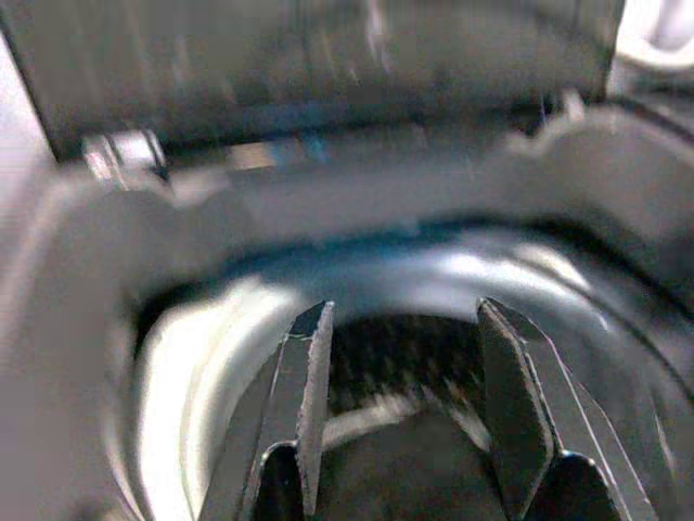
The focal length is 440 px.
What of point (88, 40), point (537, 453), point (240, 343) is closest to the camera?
point (537, 453)

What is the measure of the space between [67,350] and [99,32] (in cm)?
19.2

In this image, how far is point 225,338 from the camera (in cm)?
37.2

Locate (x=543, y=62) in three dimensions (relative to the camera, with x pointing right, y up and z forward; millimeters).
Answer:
(163, 166, 371)

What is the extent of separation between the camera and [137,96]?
0.965ft

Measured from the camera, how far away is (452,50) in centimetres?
34.6

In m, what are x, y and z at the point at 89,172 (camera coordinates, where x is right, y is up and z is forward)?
(-0.161, 0.054, 0.271)

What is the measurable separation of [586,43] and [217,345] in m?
0.402

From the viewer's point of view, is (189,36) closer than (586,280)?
Yes

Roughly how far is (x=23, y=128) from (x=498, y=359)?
1.018 ft

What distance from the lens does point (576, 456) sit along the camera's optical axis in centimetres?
6.4

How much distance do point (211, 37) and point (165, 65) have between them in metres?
0.036

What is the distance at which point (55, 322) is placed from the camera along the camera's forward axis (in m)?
0.227

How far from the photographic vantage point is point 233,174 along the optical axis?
32.2 cm

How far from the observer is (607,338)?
0.408m

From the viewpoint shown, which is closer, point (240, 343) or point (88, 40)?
point (88, 40)

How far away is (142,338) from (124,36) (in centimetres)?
21.0

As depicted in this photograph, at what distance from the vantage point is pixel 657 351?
0.390 meters

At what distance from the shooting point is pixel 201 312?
14.69 inches

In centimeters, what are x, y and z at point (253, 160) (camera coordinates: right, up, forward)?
(-7.2, 7.3, 32.6)

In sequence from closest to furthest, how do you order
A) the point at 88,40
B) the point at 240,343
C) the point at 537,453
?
the point at 537,453 → the point at 88,40 → the point at 240,343

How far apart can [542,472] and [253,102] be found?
30.8cm
